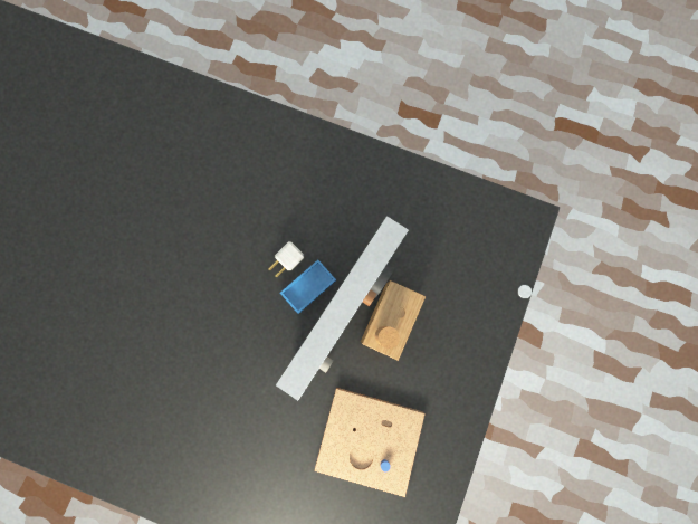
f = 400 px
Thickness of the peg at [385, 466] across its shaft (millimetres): 12
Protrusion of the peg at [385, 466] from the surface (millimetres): 9
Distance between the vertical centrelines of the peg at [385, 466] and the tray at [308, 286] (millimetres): 240
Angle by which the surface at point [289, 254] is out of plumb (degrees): 89
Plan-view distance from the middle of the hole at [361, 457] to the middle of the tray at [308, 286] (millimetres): 222
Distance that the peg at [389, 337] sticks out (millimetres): 43
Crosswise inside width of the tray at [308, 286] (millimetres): 31
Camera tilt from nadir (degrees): 8
